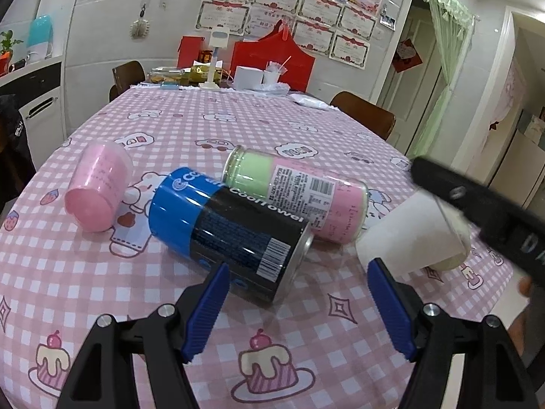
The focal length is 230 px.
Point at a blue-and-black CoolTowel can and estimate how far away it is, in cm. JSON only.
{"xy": [228, 229], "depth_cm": 13.7}
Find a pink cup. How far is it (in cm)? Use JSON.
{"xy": [98, 191], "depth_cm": 13.6}
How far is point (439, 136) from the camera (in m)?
1.952
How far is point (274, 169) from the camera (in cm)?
20.1
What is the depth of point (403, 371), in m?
0.133
